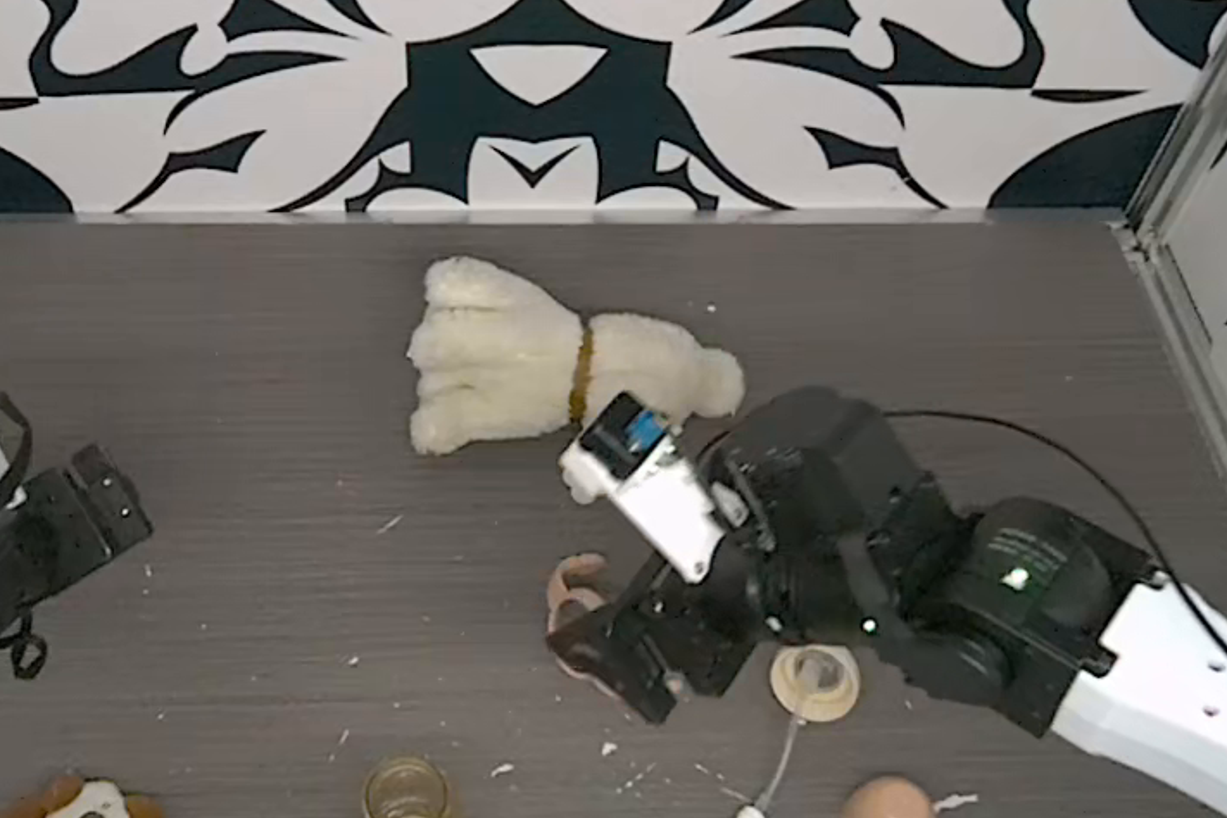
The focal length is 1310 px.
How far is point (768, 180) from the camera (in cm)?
124.5
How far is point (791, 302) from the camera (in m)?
1.212
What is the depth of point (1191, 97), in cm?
116.8
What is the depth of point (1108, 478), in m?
0.562
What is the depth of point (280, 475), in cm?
106.1
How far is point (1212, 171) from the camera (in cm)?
119.4
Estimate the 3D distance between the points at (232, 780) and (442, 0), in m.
0.636
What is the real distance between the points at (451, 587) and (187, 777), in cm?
23.3
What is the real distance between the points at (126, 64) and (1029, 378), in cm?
82.4
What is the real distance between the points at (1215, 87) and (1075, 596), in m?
0.819
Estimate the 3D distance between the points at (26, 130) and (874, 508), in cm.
90.1
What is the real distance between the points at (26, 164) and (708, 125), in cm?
63.3
